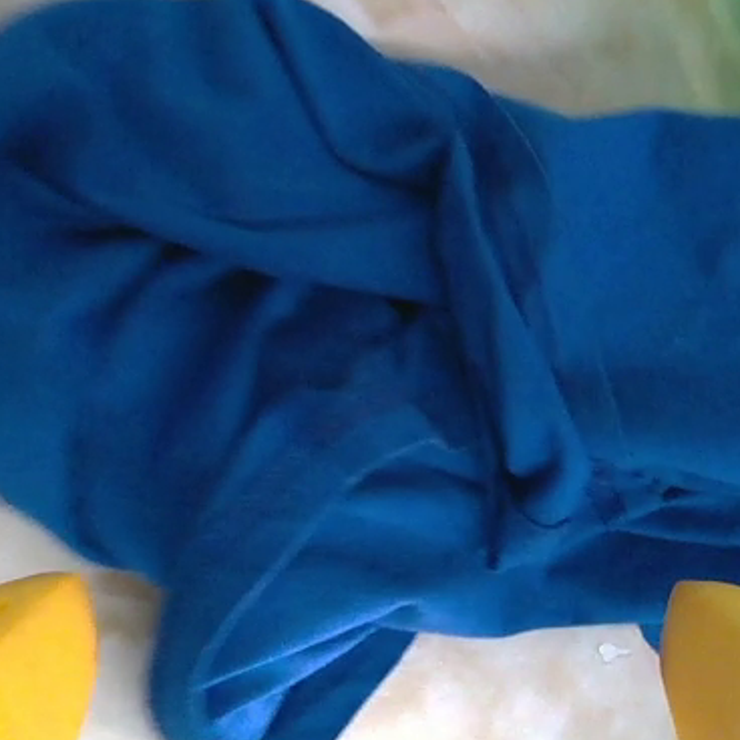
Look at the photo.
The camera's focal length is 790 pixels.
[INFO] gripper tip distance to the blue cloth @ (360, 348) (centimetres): 11.8
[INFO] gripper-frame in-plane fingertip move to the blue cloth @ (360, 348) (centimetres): 0.5 to the left, 2.3 down
